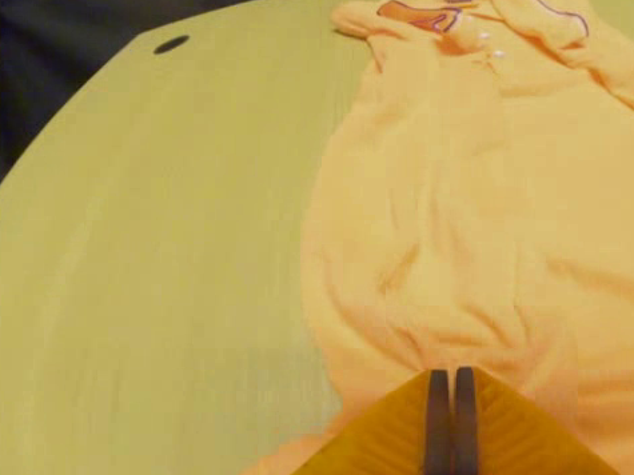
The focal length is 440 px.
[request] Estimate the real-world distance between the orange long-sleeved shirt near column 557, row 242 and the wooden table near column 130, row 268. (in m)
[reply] Around 0.252 m.
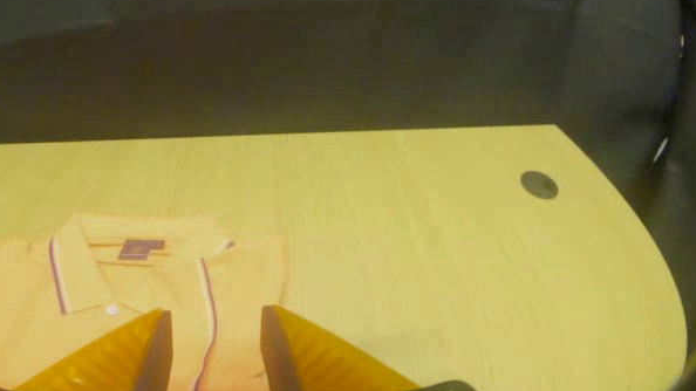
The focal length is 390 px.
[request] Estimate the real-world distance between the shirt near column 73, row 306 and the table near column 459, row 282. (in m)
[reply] Around 0.310 m.
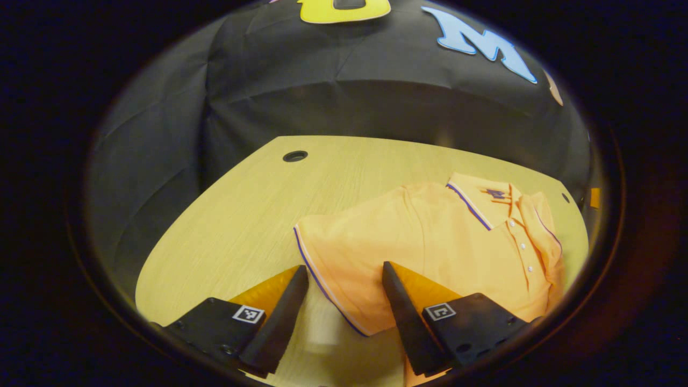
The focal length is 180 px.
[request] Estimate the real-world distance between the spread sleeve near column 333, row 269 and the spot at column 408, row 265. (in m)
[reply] Around 0.073 m.
